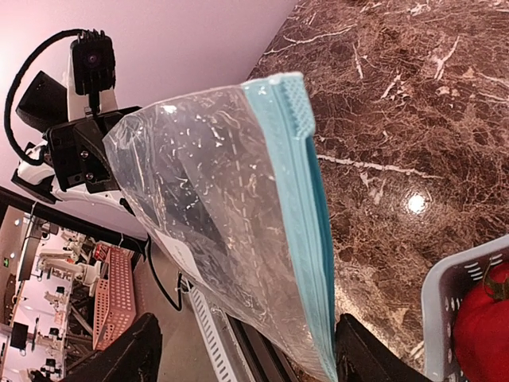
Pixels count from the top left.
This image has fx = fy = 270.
[INFO] remaining end effector advance to the basket located at (x=455, y=274): 2.0 centimeters
[INFO] the basket located at (x=455, y=274) horizontal side vs hand: right
